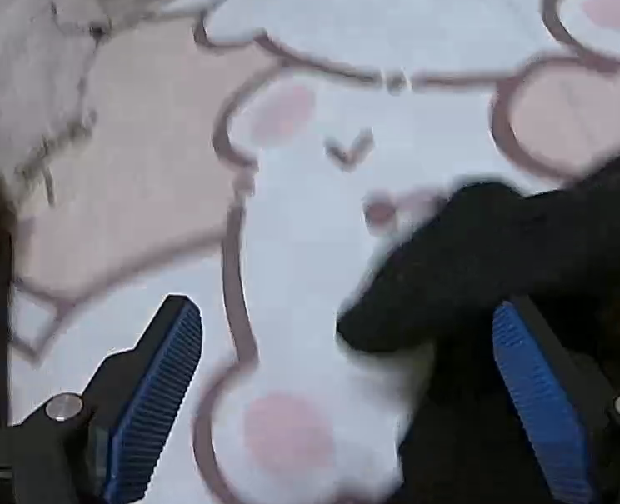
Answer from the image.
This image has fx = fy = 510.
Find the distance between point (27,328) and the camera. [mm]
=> 329mm.
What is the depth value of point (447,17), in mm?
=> Roughly 320mm from the viewpoint.
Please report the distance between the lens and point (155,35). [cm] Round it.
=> Around 45cm.
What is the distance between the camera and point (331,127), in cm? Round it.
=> The camera is 31cm from point (331,127).
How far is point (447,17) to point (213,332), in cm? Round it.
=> Around 26cm.
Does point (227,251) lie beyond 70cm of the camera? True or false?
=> false
